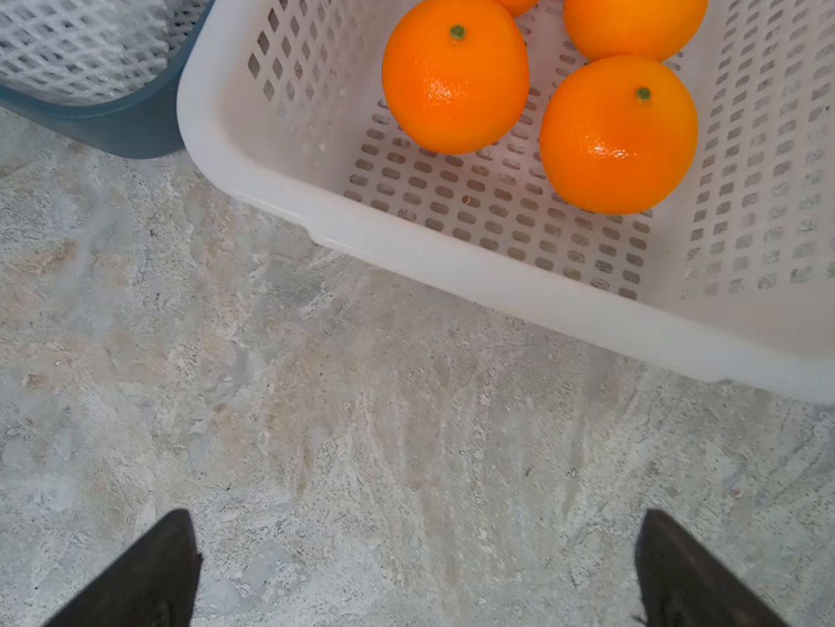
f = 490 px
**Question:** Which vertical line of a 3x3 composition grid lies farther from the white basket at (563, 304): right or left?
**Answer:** Left

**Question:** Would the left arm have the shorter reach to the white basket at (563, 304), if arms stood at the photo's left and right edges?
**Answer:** No

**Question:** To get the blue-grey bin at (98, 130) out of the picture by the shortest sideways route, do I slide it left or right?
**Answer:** Left

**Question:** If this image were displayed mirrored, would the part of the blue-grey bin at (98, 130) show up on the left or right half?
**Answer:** Right

